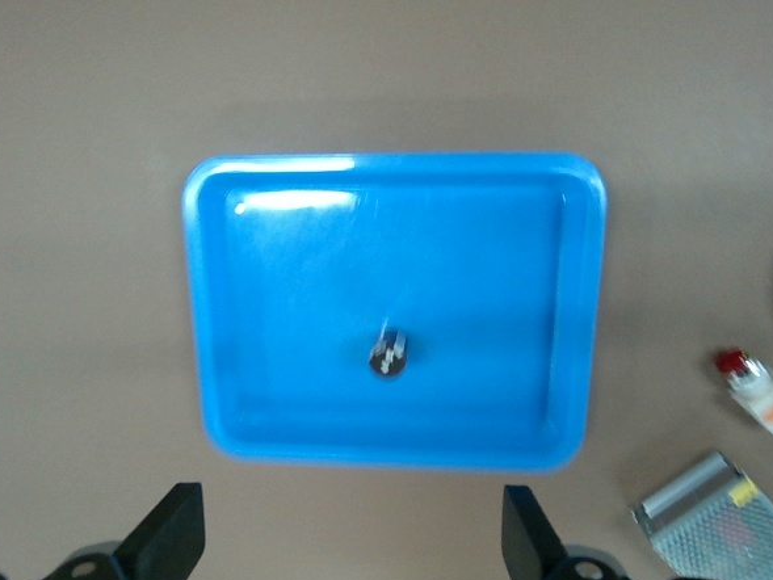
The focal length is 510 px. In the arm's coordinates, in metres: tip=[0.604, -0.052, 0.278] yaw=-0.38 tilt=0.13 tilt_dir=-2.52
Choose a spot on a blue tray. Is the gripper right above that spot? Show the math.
Blue tray: pixel (466, 252)
Spot straight below the gripper: (396, 326)
Gap right in the image ≈ 0.060 m
Gap up in the image ≈ 0.063 m
Image right, in the arm's axes = (cos(yaw), sin(yaw)) = (cos(-0.38), sin(-0.38)) = (0.929, -0.371)
Image up, in the arm's axes = (-sin(yaw), cos(yaw)) = (0.371, 0.929)
Move = gap right × image right + gap up × image up = 0.060 × (0.929, -0.371) + 0.063 × (0.371, 0.929) = (0.079, 0.036) m
Goal = tip + move = (0.604, -0.052) + (0.079, 0.036) = (0.683, -0.016) m
Length of the move = √(0.079² + 0.036²) = 0.087 m
Lined up (within 0.02 m)? 0.087 ≥ 0.02, so no
